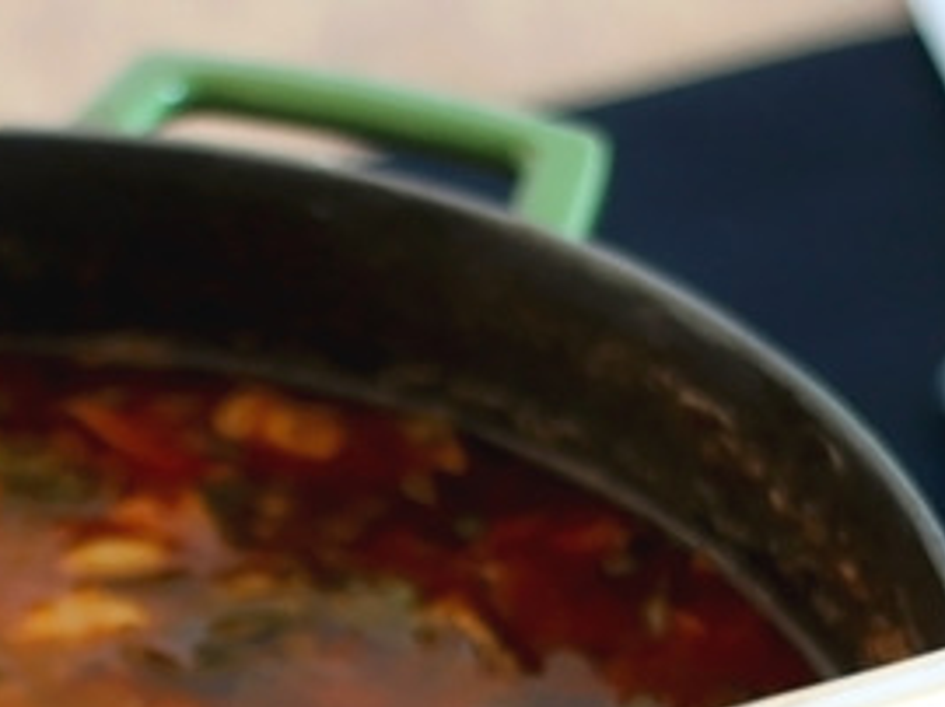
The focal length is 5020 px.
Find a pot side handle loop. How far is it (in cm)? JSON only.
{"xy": [376, 117], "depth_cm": 74.9}
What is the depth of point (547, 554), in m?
0.74
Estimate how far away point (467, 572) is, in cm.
73.8
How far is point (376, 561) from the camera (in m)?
0.74
